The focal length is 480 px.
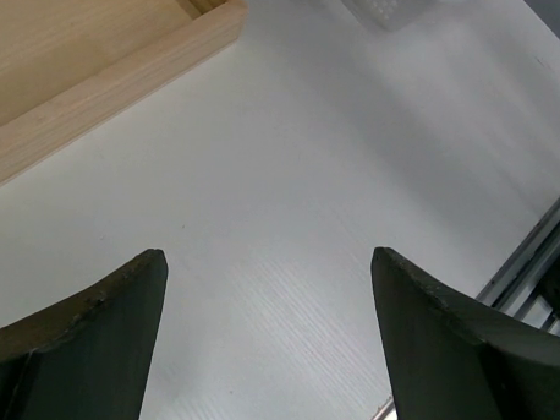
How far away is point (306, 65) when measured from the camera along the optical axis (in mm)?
518

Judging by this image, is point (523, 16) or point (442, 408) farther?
point (523, 16)

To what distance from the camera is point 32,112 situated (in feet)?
1.203

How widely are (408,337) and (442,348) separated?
0.022 meters

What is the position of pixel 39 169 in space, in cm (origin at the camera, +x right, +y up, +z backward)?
(-20.1, 3.4, -39.5)

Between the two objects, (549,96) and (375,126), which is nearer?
(375,126)

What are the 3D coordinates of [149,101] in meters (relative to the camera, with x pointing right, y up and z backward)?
(-0.123, 0.103, -0.447)

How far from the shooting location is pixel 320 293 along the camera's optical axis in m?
0.438

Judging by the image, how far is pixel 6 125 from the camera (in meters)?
0.357

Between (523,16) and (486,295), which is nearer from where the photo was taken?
(486,295)

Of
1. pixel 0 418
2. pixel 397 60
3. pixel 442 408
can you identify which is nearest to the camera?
pixel 0 418

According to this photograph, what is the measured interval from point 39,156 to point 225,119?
0.557 feet

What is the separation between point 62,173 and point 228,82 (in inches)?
7.16

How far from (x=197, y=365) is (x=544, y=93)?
0.557 metres

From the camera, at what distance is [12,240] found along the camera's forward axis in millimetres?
371

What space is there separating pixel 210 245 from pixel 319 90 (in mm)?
211

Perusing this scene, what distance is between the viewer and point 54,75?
421 mm

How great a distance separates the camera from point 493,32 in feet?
2.085

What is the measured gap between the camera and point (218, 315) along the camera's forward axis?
403mm

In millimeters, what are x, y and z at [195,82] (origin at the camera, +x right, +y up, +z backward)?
(-84, 126, -468)

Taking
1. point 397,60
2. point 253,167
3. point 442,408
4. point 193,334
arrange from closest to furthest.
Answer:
point 442,408, point 193,334, point 253,167, point 397,60

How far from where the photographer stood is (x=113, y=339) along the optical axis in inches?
4.03

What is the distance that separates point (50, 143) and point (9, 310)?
0.445ft
